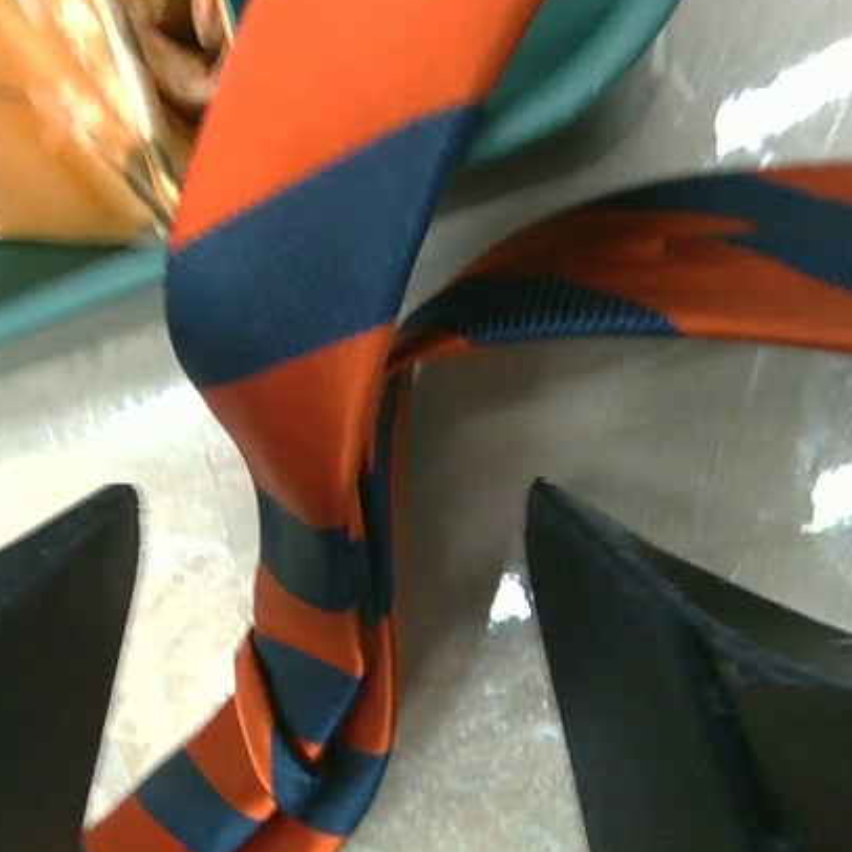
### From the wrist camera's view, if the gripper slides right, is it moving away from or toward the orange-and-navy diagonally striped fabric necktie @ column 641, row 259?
Toward

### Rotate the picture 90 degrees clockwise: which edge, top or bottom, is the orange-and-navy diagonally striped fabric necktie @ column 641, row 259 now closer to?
Bottom

